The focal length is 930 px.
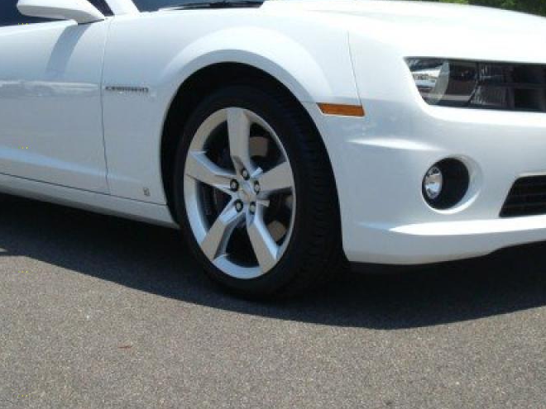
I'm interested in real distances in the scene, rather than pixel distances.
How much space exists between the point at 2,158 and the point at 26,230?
1.99ft

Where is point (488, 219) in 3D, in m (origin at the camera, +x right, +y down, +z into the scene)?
(0.75, 0.05, 3.25)

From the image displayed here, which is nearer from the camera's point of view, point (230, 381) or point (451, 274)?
point (230, 381)

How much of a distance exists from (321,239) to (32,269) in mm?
1552

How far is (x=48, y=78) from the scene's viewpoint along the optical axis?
432 cm

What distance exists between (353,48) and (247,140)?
23.9 inches

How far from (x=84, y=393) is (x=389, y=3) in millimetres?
2162

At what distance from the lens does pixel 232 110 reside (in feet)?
11.7

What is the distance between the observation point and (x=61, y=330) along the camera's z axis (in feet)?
10.8

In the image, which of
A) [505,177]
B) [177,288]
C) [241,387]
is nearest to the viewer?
[241,387]

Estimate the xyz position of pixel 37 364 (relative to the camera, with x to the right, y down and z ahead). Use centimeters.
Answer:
(-74, 50, 295)

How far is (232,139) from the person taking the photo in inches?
142

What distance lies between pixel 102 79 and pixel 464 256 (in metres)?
1.76

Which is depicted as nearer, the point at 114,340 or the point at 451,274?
the point at 114,340

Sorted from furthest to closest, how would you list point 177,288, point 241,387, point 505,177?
point 177,288
point 505,177
point 241,387

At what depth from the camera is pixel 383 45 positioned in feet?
10.3

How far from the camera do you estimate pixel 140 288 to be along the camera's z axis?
386 cm

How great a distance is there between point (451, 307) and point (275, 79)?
42.0 inches

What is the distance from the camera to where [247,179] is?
358cm

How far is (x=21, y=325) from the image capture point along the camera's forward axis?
337 cm

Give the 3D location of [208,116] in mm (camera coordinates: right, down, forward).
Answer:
(-255, -348, 3656)

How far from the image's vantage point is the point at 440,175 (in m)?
3.21
